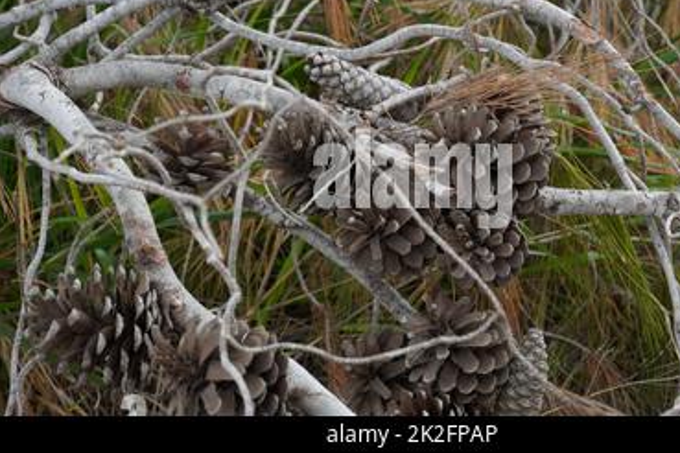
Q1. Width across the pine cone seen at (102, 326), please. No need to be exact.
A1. 71 mm

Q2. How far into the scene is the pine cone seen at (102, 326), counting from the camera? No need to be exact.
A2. 1089 mm

